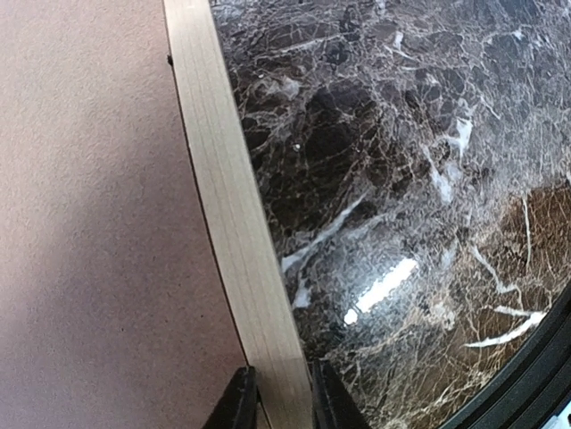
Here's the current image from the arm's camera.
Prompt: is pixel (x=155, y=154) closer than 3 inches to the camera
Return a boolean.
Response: false

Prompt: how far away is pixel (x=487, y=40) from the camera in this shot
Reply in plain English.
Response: The depth is 5 inches.

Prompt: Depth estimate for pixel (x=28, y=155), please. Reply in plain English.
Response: Looks like 4 inches.

